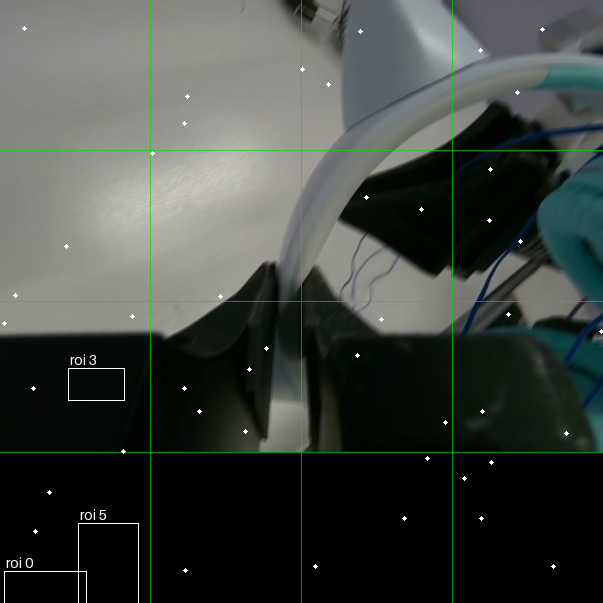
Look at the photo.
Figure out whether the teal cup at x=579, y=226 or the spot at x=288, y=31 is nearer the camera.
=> The teal cup at x=579, y=226.
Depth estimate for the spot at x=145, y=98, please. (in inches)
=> 15.3 in.
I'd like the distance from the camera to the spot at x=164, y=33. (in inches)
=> 16.3 in.
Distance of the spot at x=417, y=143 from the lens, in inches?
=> 23.1 in.
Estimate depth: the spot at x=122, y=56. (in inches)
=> 15.2 in.
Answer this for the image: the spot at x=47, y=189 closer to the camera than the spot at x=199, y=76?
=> Yes.
